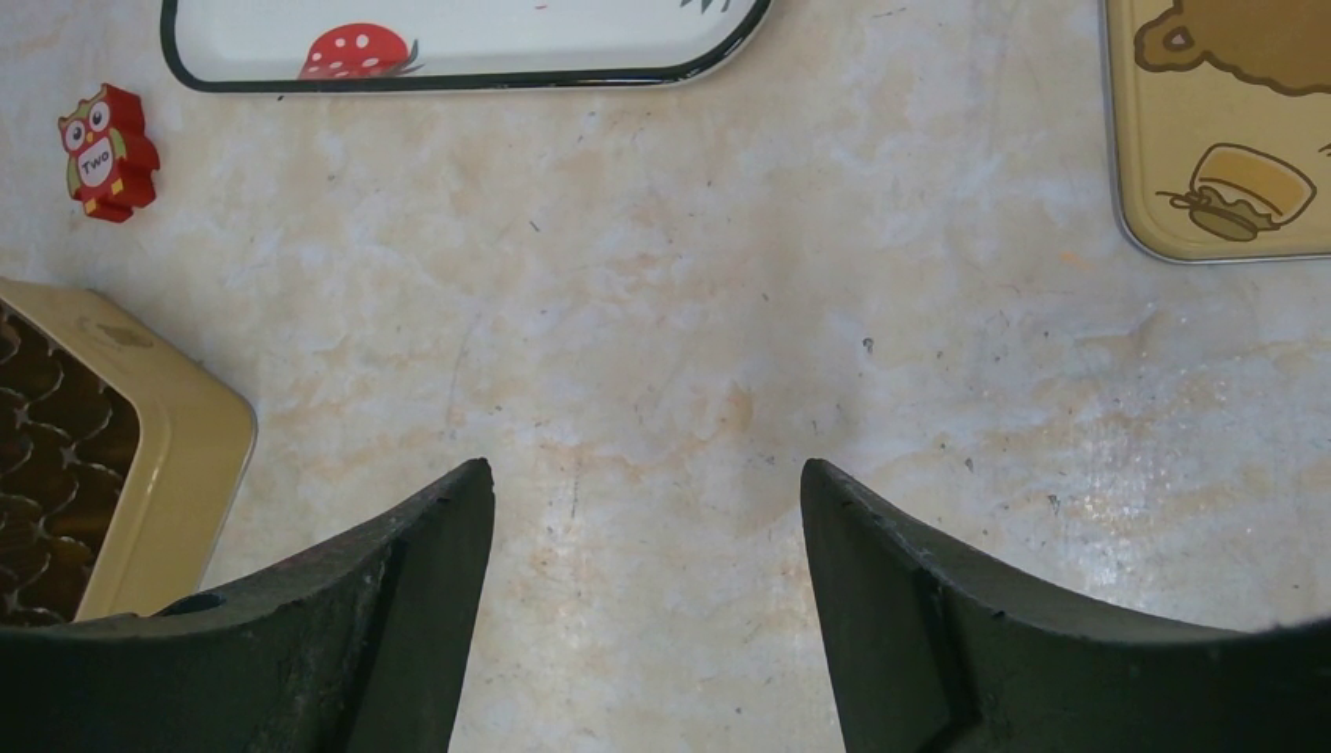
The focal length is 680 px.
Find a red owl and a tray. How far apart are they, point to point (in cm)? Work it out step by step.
Red owl: at (113, 152), depth ~ 38.8 cm
Tray: at (242, 46), depth ~ 37.6 cm
Gap across the image ~ 10.0 cm
Depth gap = 38.8 - 37.6 = 1.2 cm
Total distance = sqrt(gap across the image**2 + depth gap**2) = sqrt(10.0**2 + 1.2**2) = 10.1 cm
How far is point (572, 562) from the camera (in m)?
0.299
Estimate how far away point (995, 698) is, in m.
0.065
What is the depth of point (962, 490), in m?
0.245
